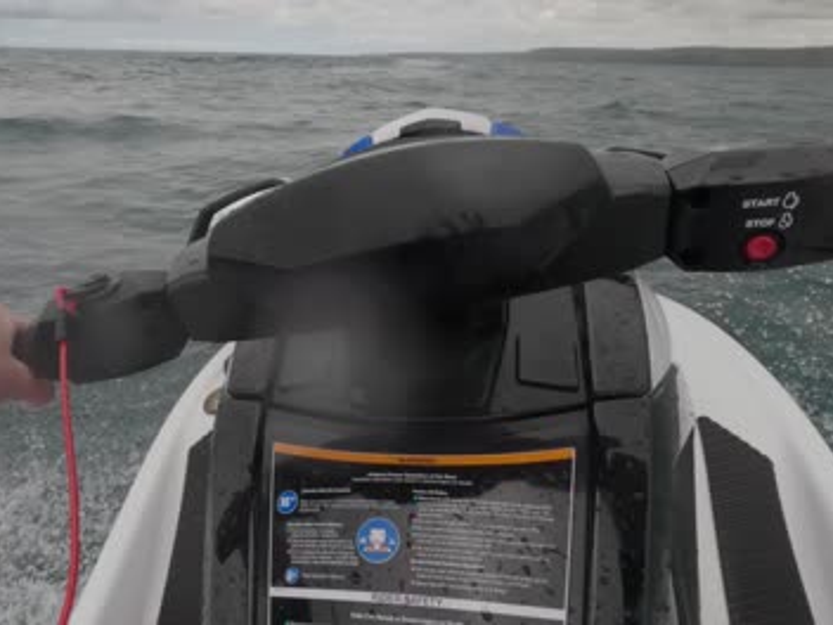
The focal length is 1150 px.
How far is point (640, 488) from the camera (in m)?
0.89
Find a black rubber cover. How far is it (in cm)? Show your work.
Location: (422, 233)
Endpoints: (171, 280), (668, 190)
Size in pixels = √((668 − 171)² + (280 − 190)²) = 505 px
True size ≈ 34.0 cm
Depth = focal length × true size / size in pixels = 1150 × 34.0 / 505 = 77.4 cm
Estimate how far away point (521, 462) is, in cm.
90.3
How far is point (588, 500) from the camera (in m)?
0.89
